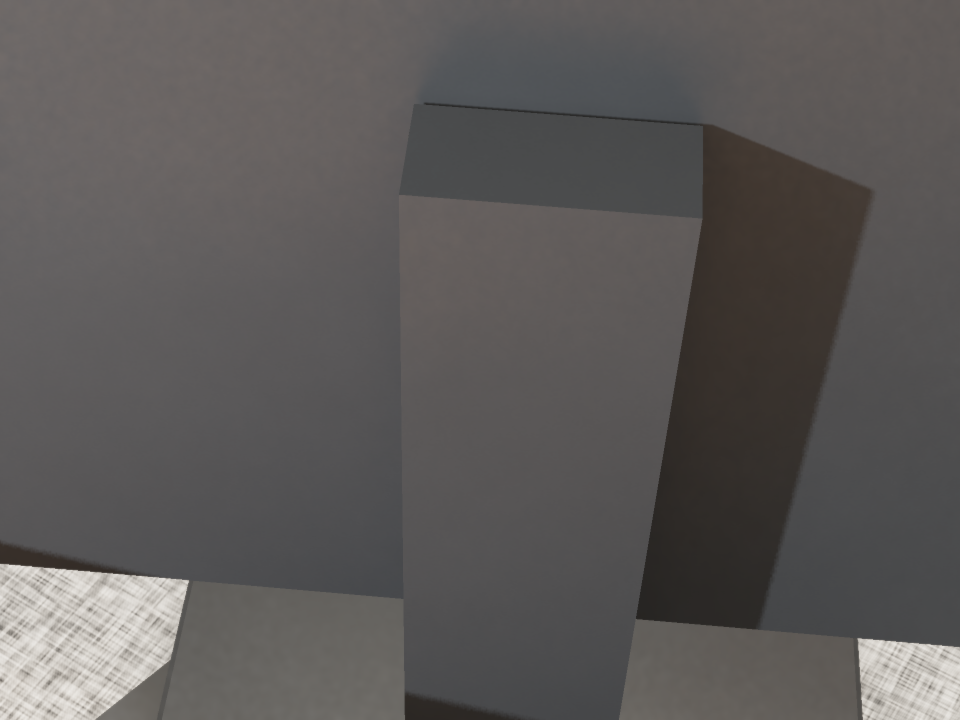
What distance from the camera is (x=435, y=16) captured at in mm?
329

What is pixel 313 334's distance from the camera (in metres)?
0.398

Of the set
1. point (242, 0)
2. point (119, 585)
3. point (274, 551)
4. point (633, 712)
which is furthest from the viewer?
point (119, 585)

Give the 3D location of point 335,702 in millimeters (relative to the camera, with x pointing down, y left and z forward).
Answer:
(107, 45, 565)

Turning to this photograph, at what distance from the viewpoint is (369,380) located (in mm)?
409

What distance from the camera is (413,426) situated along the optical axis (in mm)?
377

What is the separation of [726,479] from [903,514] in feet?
0.144

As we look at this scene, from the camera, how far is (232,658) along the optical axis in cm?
57.4

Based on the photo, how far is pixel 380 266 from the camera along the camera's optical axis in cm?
38.0

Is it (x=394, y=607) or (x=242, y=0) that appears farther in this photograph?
(x=394, y=607)

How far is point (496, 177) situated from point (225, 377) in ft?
0.356

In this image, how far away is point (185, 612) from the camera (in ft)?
1.919

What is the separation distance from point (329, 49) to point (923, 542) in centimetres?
19.7

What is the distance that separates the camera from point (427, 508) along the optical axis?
1.308ft

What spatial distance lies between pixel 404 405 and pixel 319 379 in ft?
0.142

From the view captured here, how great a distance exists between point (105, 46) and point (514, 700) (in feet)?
0.665

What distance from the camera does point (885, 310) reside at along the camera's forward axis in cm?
37.7

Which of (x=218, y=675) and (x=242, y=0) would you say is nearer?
(x=242, y=0)

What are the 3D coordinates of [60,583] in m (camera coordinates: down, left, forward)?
(0.075, 0.140, 0.604)

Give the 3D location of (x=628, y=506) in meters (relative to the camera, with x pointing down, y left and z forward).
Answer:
(0.032, -0.032, 0.392)

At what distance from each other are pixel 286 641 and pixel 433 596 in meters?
0.165

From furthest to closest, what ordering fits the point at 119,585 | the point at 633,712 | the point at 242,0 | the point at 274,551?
the point at 119,585
the point at 633,712
the point at 274,551
the point at 242,0
